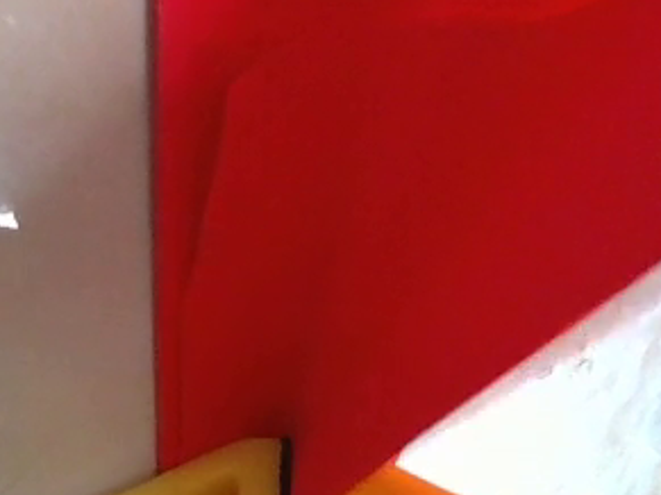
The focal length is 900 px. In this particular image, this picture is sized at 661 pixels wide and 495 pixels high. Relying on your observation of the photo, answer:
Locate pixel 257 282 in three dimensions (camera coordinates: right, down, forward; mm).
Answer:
(-6, 3, 79)

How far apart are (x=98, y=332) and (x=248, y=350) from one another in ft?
0.05

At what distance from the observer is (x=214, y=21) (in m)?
0.07

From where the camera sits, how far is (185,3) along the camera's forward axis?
66 mm

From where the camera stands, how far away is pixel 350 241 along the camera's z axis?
7.8cm

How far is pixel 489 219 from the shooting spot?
0.231 feet

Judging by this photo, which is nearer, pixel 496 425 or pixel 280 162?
pixel 280 162

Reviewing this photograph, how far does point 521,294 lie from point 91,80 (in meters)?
0.04

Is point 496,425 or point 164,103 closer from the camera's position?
point 164,103

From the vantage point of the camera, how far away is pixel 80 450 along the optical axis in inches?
2.98

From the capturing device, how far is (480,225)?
7.1 cm

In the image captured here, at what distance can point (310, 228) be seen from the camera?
0.256ft

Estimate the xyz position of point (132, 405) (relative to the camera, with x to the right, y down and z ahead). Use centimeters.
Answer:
(-1.7, 1.4, 7.9)

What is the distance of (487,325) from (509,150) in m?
0.01

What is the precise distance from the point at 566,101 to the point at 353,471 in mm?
35

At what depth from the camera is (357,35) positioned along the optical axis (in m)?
0.07

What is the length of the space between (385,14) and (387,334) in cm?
2.7

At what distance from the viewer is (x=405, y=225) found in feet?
0.25

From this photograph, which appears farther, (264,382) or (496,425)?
(496,425)

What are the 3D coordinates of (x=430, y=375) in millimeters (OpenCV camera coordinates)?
(8, 10, 72)
